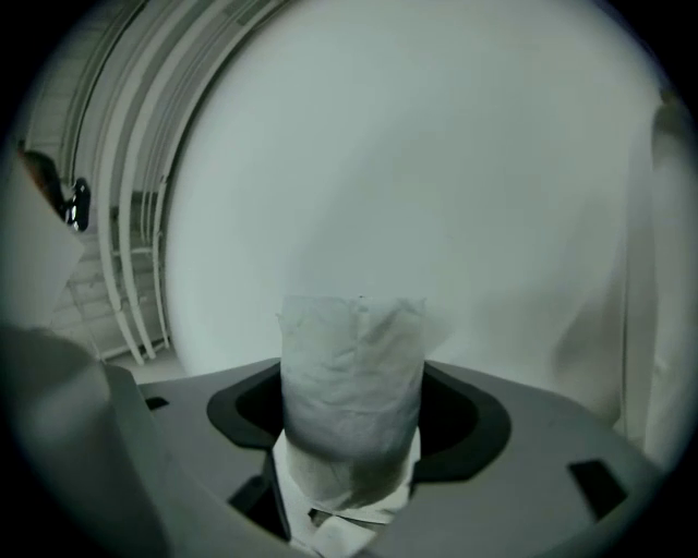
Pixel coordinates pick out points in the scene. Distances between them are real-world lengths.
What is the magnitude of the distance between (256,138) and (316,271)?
1.247ft

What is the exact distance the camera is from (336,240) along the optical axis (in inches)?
9.75

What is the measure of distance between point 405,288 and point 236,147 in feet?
1.817

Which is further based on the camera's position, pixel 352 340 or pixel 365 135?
pixel 365 135

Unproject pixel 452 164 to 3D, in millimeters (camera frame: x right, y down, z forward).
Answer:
(126, -144, 165)

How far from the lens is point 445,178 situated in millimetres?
172

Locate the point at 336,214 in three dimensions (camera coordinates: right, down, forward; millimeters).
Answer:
(-23, -98, 241)

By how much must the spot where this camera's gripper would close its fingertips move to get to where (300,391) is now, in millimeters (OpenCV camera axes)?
(-19, 5, -35)

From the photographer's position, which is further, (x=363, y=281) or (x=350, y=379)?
(x=363, y=281)

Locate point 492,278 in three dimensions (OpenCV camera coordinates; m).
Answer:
(0.174, 0.000, 0.168)

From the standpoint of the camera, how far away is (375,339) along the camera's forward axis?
0.072 metres

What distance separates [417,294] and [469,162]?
185mm

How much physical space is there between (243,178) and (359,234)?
326 mm

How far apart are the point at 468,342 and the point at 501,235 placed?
0.476 ft

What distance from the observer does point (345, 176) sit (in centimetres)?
22.6

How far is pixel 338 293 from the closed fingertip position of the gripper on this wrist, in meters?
0.154

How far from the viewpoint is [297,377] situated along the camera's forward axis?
74 mm

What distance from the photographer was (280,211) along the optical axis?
11.17 inches

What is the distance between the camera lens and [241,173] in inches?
12.40

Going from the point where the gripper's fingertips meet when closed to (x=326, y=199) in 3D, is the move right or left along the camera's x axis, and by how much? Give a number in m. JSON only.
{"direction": "left", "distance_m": 0.033}

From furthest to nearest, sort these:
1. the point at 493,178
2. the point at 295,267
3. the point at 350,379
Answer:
the point at 295,267
the point at 493,178
the point at 350,379

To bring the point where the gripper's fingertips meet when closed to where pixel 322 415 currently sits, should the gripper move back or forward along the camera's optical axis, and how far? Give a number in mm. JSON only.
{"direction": "back", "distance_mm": 38}

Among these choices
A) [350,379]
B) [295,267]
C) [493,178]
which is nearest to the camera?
[350,379]

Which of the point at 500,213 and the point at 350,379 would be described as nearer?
the point at 350,379

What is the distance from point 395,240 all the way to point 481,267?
115mm

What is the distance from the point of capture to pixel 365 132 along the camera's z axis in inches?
7.93

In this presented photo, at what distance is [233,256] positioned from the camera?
1.033ft
